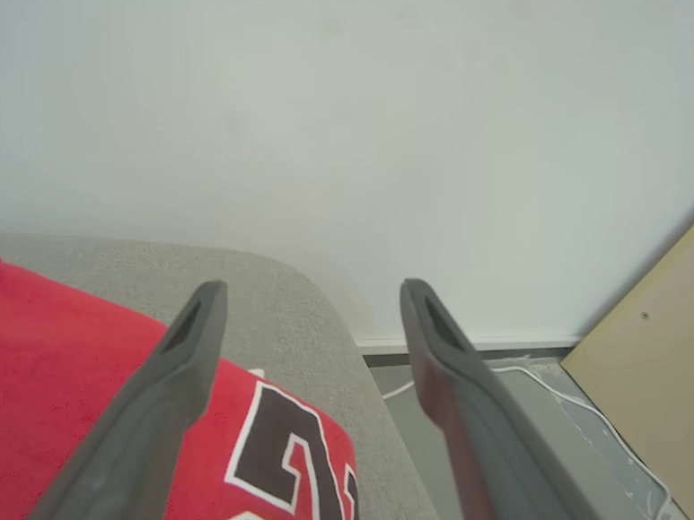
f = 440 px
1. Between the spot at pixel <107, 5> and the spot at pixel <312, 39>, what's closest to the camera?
spot at pixel <107, 5>
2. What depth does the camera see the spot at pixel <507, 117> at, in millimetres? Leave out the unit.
448
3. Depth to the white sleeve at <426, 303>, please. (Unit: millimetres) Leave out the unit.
no white sleeve in view
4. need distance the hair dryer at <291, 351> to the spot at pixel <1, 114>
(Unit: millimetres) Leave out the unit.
can't see any hair dryer
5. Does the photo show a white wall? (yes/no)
yes
